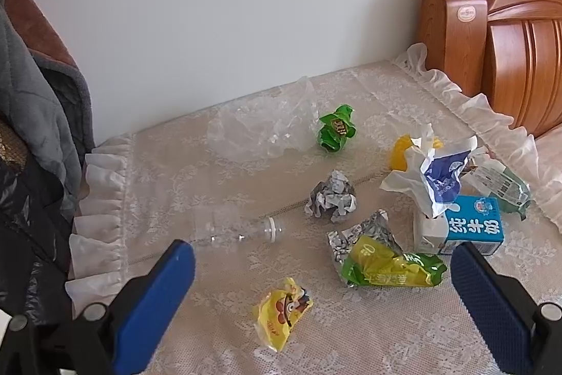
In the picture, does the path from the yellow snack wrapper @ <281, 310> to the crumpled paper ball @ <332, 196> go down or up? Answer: up
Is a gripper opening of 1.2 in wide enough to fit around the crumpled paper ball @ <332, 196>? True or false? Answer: false
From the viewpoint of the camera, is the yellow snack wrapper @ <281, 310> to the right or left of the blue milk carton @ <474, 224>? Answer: left
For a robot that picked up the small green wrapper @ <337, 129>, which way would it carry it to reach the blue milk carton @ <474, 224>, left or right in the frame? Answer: right
